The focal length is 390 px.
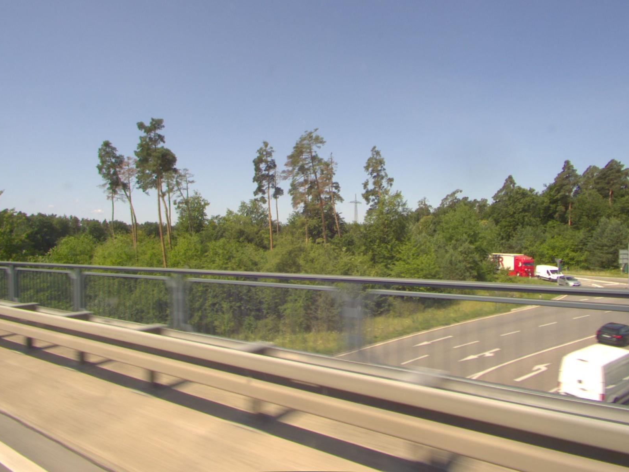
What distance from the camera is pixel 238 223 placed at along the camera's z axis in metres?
79.2

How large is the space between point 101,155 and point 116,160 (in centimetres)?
286

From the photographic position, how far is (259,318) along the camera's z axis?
4022cm

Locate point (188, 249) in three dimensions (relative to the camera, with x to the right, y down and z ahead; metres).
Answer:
(-16.94, 1.71, 51.62)

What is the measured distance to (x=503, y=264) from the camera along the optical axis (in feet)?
257

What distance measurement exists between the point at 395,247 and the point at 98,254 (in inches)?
1698

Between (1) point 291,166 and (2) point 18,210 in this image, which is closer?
(2) point 18,210

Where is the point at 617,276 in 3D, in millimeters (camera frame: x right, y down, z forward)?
(56852, 7340, 73460)

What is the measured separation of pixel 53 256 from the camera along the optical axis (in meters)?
57.1

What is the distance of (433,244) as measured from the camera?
78017 millimetres

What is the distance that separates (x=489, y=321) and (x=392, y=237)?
77.6ft

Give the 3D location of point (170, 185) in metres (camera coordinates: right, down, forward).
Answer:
(-27.62, -9.19, 73.40)

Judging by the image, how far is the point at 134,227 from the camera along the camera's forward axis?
67.4 m

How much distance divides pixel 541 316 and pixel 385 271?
790 inches

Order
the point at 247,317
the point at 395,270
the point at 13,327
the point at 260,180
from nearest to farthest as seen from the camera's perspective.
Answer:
the point at 13,327 → the point at 247,317 → the point at 395,270 → the point at 260,180

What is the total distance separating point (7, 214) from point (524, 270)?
3012 inches

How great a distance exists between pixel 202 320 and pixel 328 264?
57.5 ft

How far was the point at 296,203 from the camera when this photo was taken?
6245cm

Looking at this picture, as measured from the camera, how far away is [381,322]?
4249cm

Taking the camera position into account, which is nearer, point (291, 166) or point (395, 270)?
point (395, 270)

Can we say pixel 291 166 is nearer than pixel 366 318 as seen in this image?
No

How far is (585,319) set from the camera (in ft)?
127

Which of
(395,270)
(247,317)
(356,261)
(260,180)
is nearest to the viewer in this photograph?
(247,317)
